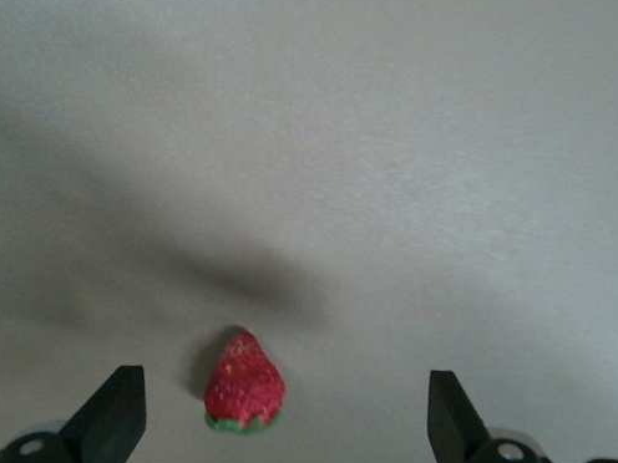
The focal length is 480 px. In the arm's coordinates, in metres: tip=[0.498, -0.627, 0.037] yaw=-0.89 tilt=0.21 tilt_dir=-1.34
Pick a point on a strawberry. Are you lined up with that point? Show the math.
Strawberry: pixel (246, 387)
Going straight down, the gripper lands at: (284, 386)
Gap right in the picture: about -0.013 m
Gap up in the picture: about 0.004 m
Picture right, in the arm's axes = (cos(yaw), sin(yaw)) = (cos(-0.89), sin(-0.89)) = (0.629, -0.777)
Picture up, in the arm's axes = (-sin(yaw), cos(yaw)) = (0.777, 0.629)
Move = gap right * picture right + gap up * picture up = -0.013 * (0.629, -0.777) + 0.004 * (0.777, 0.629) = (-0.005, 0.013) m
New position = tip + move = (0.498, -0.627) + (-0.005, 0.013) = (0.493, -0.614) m
Distance to move = sqrt((-0.005)^2 + 0.013^2) = 0.014 m
Lined up (within 0.02 m)? 0.014 < 0.02, so yes
